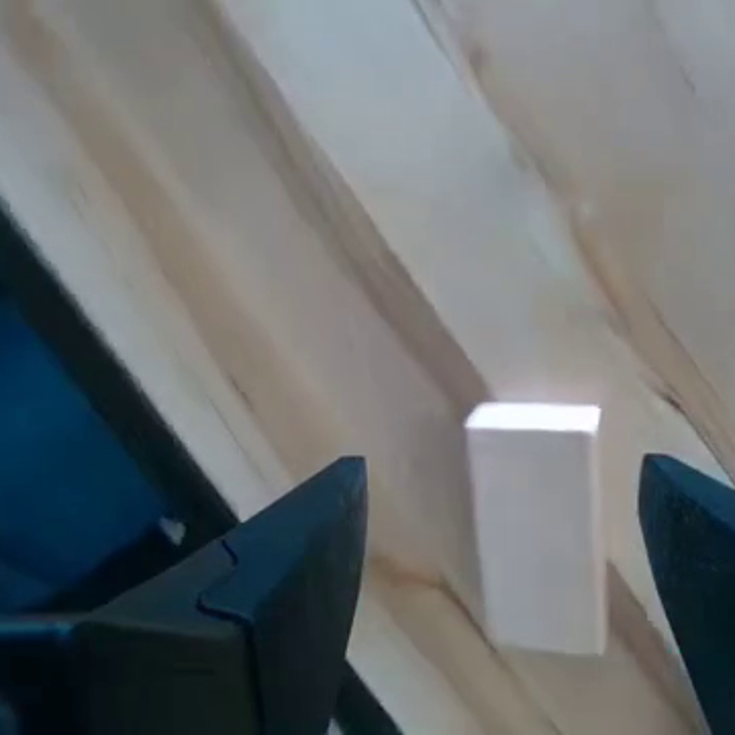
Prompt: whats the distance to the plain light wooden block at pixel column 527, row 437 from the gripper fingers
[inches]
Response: My estimate: 1.8 inches.

